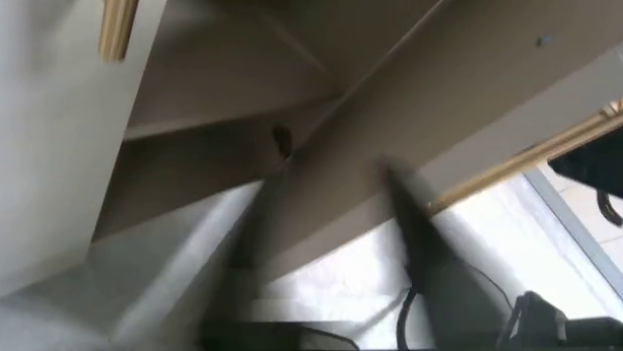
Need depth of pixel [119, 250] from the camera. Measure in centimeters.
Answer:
I'd say 60.6 centimeters.
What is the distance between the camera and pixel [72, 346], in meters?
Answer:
Depth: 0.507 meters.
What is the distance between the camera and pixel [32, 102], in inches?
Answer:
Maybe 7.1 inches.
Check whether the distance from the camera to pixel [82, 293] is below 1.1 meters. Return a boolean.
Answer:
true
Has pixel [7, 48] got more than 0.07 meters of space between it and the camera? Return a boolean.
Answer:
true
